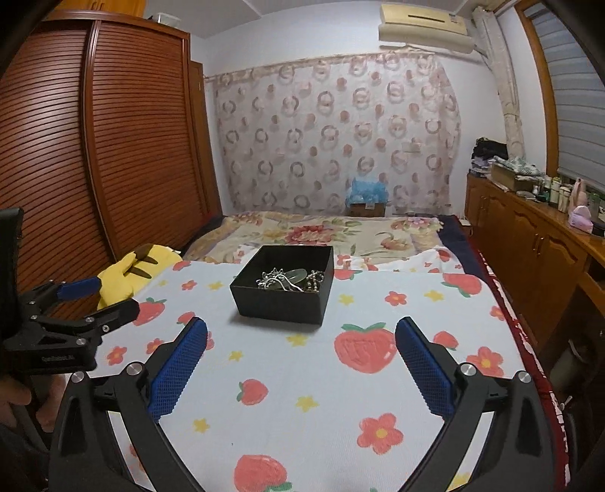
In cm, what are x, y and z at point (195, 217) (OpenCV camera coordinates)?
(-64.3, -23.1, 129.6)

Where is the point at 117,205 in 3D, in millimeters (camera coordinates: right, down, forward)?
(-785, -211, 748)

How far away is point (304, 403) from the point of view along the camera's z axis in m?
0.205

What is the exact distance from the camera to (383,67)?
4.711 feet

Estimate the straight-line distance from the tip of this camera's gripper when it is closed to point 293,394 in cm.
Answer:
14.1

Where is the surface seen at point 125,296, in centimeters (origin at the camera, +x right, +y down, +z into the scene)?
(-52.6, 12.3, 54.2)

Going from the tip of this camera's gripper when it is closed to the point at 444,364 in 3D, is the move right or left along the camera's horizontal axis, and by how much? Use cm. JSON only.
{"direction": "right", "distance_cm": 5.0}

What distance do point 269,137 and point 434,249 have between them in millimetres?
1776

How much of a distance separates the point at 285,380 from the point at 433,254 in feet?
2.819

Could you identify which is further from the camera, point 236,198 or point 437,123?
point 236,198

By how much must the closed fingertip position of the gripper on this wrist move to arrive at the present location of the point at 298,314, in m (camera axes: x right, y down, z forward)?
(-0.005, 0.042, 0.175)

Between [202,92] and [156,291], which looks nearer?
[156,291]

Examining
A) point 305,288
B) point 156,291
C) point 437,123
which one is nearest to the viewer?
point 305,288

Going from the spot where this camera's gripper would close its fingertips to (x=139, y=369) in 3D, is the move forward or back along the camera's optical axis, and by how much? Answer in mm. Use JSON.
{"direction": "back", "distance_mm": 69}

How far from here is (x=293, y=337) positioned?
29.1 centimetres

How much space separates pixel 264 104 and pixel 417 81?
55.97 inches

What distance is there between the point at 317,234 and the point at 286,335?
102.5 cm

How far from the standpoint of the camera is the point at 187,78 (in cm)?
98.2

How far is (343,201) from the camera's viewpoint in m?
2.137

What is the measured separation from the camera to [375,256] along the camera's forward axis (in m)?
1.009

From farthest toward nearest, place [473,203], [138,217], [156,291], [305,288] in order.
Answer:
[473,203] → [138,217] → [156,291] → [305,288]

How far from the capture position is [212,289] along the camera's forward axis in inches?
16.13

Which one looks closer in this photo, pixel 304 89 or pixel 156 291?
pixel 156 291

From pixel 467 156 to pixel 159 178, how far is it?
7.851 ft

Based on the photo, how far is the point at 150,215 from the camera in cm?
95.1

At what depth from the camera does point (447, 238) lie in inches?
41.45

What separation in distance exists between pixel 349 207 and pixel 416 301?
67.19 inches
